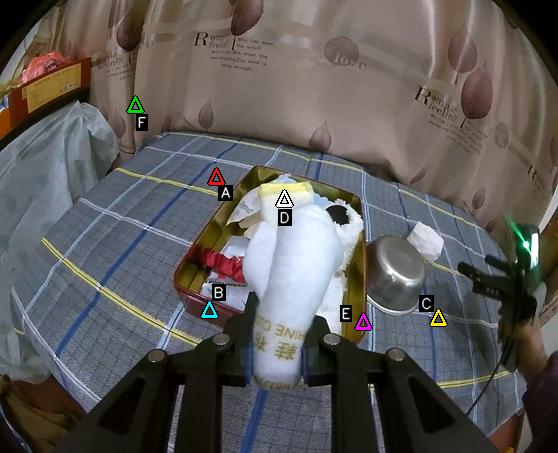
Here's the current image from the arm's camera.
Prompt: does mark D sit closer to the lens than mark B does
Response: no

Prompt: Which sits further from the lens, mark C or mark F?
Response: mark F

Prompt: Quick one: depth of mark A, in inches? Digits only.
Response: 14.5

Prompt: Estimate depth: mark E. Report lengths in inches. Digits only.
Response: 6.7

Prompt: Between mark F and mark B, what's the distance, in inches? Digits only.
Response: 21.5

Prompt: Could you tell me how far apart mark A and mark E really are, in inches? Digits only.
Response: 13.1

